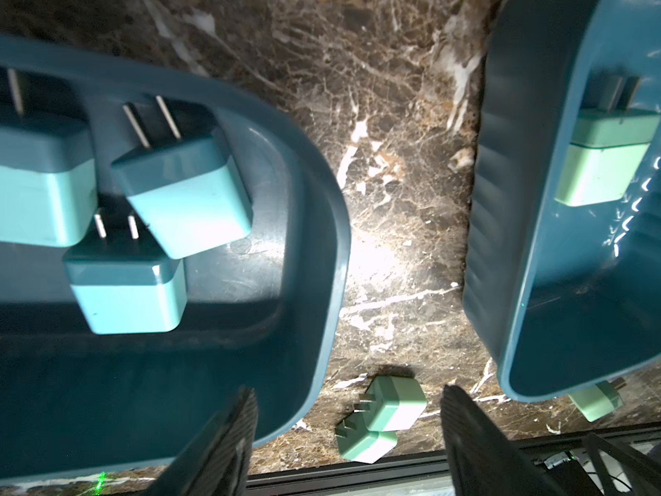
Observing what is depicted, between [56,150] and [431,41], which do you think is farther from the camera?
[431,41]

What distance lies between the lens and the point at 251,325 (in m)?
0.19

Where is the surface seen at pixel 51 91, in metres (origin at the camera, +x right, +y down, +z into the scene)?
(-0.109, -0.058, 0.115)

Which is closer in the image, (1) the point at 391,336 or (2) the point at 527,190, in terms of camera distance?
(2) the point at 527,190

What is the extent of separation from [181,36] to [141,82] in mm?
67

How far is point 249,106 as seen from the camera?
0.234 ft

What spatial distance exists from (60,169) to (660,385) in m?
0.68

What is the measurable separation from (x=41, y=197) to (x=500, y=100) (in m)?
0.19

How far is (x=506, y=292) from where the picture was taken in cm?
13.9

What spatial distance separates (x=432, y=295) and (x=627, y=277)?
6.40 inches

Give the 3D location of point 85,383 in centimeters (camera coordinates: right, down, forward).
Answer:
(-13.4, 7.0, 16.2)

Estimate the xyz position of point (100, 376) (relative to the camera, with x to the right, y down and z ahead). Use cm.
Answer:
(-12.9, 6.8, 16.5)

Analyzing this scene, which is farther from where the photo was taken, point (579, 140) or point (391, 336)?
point (391, 336)

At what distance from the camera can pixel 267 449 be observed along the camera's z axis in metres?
0.28

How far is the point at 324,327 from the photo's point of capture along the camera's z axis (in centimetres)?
11.5

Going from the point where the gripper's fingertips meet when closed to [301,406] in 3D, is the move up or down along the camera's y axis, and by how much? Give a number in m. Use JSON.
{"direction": "down", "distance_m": 0.024}

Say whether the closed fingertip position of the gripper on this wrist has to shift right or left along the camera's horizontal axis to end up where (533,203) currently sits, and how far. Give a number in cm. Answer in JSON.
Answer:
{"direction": "right", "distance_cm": 7.8}

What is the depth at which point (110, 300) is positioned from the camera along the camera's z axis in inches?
5.35

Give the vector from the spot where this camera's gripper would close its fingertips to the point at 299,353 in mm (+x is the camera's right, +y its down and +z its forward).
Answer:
(-22, 4, 56)

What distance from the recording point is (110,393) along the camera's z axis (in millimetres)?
160

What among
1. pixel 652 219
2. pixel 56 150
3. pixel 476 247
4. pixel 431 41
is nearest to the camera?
pixel 56 150

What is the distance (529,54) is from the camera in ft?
0.34

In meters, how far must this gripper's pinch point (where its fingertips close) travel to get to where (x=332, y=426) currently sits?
0.22

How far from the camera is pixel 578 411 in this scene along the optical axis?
0.37m

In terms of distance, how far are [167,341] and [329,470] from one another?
25.0cm

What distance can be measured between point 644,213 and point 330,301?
0.26 m

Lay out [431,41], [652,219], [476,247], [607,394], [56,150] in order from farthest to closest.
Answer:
[607,394]
[652,219]
[476,247]
[431,41]
[56,150]
